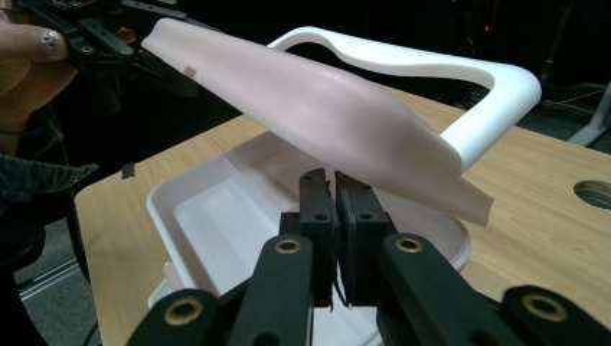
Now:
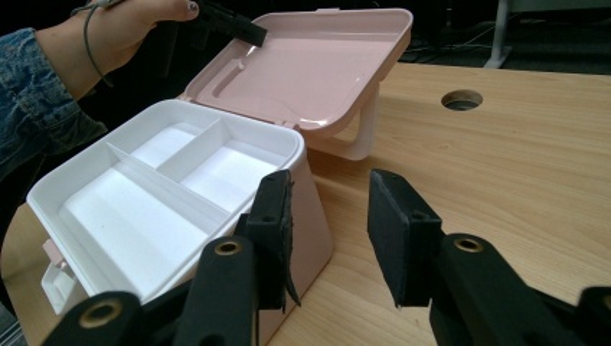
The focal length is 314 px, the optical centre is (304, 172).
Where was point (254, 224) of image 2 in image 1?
on the gripper
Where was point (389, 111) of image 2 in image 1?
[507, 184]
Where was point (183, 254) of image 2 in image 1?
hidden
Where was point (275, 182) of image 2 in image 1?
on the gripper
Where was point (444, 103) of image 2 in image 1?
[575, 190]
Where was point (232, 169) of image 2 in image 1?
hidden
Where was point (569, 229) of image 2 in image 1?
out of view
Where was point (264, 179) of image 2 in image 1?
on the gripper
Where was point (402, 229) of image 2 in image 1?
on the gripper
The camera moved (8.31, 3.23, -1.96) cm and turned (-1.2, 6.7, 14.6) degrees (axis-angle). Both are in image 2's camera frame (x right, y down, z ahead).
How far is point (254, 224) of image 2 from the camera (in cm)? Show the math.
Same point in image 1: it moves with the camera, so can't triangulate
Estimated depth ≈ 7.2 cm
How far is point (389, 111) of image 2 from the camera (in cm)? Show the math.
Same point in image 1: (507, 184)
Lens distortion: small
Corrected for the turn = (507, 184) rotated by (1.2, -6.7, -14.6) degrees = (455, 133)
Parallax in x = 455 - 389 = 66 px
Pixels from centre = 455 - 304 = 151 px
Depth = (focal length · move right - pixels from centre · move ahead) / parallax = (314 · 8.31 - 151 · (-1.96)) / 66 = (2609.34 - (-295.96)) / 66 = 2905.3 / 66 = 44.0 cm
